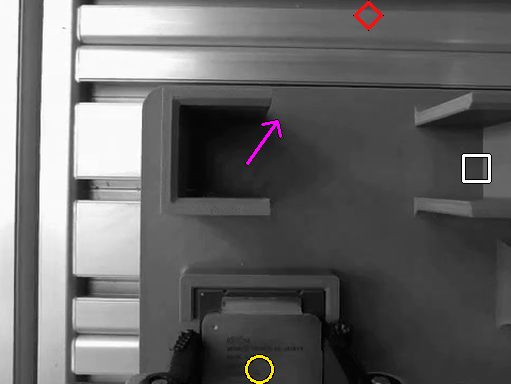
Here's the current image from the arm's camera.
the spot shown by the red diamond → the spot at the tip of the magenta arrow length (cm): 6
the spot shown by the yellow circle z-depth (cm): 15
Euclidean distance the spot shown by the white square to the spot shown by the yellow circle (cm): 11
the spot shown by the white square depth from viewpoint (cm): 17
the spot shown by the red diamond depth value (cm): 17
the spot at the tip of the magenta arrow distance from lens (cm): 17
